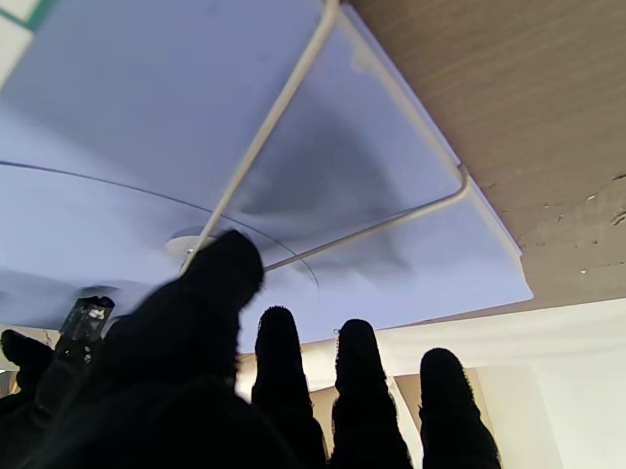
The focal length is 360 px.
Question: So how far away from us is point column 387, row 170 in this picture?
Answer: 0.114 m

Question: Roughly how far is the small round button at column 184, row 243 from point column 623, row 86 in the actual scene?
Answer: 0.151 m

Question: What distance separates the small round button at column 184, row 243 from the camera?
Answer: 0.143 m

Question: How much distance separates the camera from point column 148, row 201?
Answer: 0.120 m

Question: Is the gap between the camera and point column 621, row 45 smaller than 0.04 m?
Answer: no

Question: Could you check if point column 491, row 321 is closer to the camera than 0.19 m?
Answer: no

